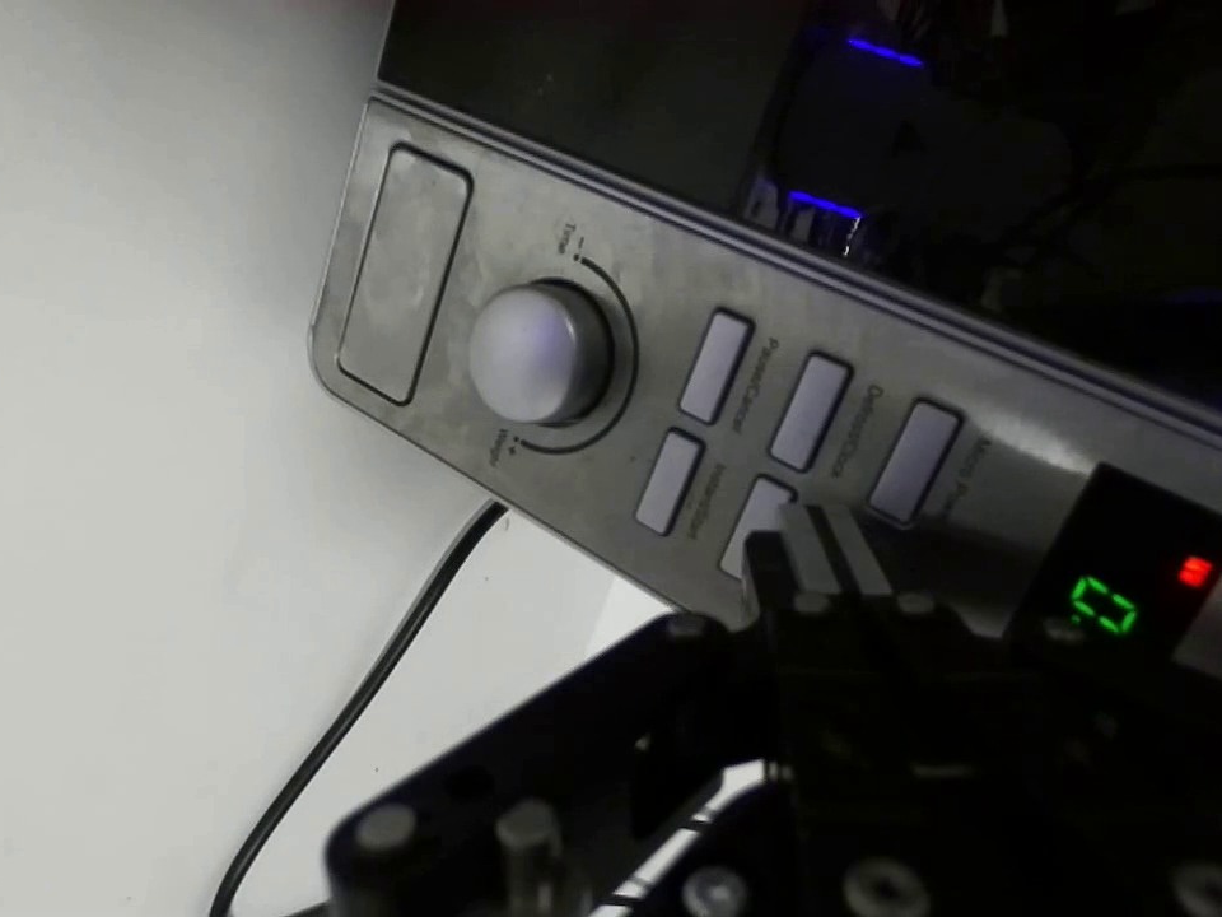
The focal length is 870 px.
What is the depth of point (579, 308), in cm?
18.4
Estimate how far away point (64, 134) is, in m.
0.172
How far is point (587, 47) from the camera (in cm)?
18.2
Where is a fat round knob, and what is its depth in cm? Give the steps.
Position in the image: (535, 354)
Edge pixels: (542, 280), (542, 426)
Size in pixels = 426 - 280 = 146 px
Actual size ≈ 3.1 cm
Depth = focal length × actual size / size in pixels = 870 × 3.1 / 146 = 18.5 cm
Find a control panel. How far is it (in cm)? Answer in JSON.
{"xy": [859, 336], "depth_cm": 16.3}
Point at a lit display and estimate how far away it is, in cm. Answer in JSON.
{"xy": [1133, 562], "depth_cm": 14.7}
